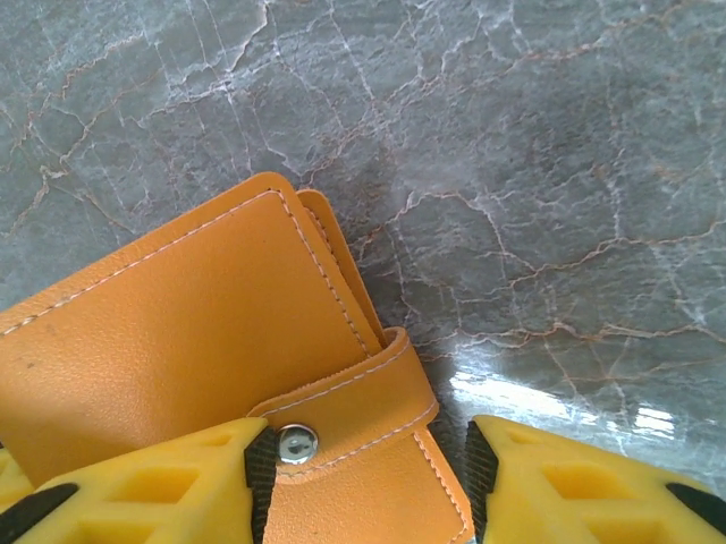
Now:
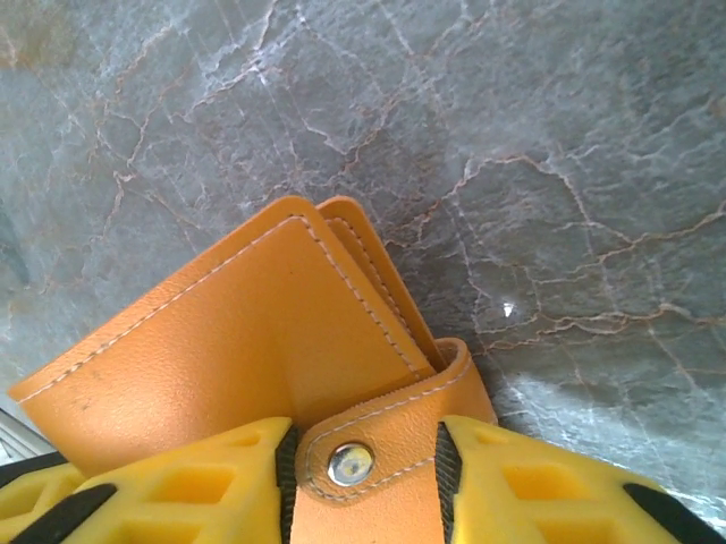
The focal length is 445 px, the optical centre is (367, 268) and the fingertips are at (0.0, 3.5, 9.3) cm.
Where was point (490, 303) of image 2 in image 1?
[418, 318]
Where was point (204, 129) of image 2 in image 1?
[159, 136]
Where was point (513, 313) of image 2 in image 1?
[437, 328]
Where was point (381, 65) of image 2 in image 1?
[345, 103]
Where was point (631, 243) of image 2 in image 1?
[535, 271]
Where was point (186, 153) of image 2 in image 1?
[134, 157]
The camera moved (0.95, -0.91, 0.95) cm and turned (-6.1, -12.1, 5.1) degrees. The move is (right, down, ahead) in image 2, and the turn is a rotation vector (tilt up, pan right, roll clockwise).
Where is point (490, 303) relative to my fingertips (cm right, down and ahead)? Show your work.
Match in image 1: (418, 318)
Lens distortion: small
Corrected for the turn = (418, 318) rotated by (6.1, 12.1, -5.1) degrees = (519, 262)
Disparity in y = 262 − 303 = -41 px
Pixels from centre = 262 − 268 = -6 px
Depth = (focal length × move down − pixels from centre × move ahead) / disparity = (445 × (-0.91) − (-6) × 0.95) / (-41) = (-404.95 − (-5.7)) / (-41) = -399.25 / (-41) = 9.7 cm
Right of the camera = (x − centre x) × depth / focal length = (490 − 367) × 9.7 / 445 = 2.7 cm
Down from the camera = (y − centre y) × depth / focal length = (303 − 268) × 9.7 / 445 = 0.8 cm
From the fingertips = (right, down, depth) − fingertips = (2.7, 0.8, 9.7) − (0.0, 3.5, 9.3) = (2.7, -2.7, 0.4) cm
Would the fingertips close on that exact spot? no
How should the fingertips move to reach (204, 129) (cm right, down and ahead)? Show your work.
Match in image 1: (159, 136)
Lens distortion: small
Corrected for the turn = (159, 136) rotated by (6.1, 12.1, -5.1) degrees = (247, 109)
Disparity in x = 247 − 204 = 43 px
Pixels from centre = 247 − 367 = -120 px
Depth = (focal length × move right − pixels from centre × move ahead) / disparity = (445 × 0.95 − (-120) × 0.95) / 43 = (422.75 − (-114)) / 43 = 536.75 / 43 = 12.5 cm
Right of the camera = (x − centre x) × depth / focal length = (204 − 367) × 12.5 / 445 = -4.6 cm
Down from the camera = (y − centre y) × depth / focal length = (129 − 268) × 12.5 / 445 = -3.9 cm
From the fingertips = (right, down, depth) − fingertips = (-4.6, -3.9, 12.5) − (0.0, 3.5, 9.3) = (-4.6, -7.4, 3.2) cm
Would the fingertips close on that exact spot? no
